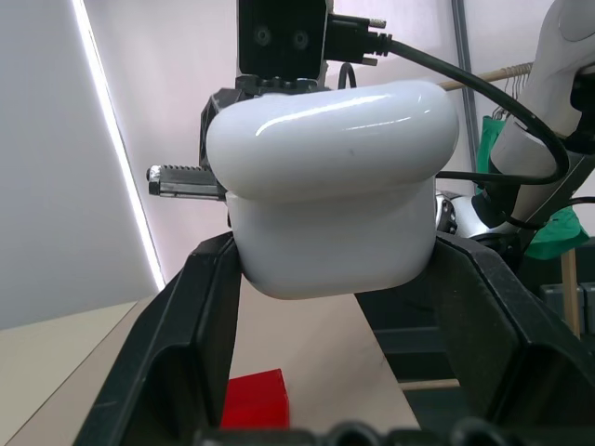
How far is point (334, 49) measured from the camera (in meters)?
0.175

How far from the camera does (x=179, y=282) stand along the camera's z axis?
0.071 m

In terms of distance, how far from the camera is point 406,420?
26.7 cm

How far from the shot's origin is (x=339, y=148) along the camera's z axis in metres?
0.069

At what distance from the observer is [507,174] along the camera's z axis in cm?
29.0

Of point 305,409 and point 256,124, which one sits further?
point 305,409

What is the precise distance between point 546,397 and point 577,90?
0.247 metres

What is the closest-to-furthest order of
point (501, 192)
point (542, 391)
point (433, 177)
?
point (542, 391) → point (433, 177) → point (501, 192)

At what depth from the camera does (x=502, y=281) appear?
0.068m

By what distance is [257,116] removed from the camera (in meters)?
0.069

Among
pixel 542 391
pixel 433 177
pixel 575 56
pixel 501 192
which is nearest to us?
pixel 542 391

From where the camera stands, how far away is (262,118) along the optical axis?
6.9 cm

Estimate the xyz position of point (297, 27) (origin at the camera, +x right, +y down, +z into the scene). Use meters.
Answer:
(0.000, -0.088, 0.161)

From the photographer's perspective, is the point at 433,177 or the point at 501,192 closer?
the point at 433,177

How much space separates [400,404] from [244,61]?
10.56 inches

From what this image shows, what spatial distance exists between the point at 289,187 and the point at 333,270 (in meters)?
0.027

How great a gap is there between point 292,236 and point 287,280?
0.039 feet

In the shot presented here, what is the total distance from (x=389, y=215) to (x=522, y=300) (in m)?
0.032

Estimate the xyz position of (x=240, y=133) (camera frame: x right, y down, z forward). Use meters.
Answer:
(-0.011, -0.017, 0.069)

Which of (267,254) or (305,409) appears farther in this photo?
(305,409)

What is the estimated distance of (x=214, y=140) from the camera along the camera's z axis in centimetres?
7.1

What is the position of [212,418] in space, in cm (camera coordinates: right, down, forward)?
(-1.7, 3.8, 7.0)
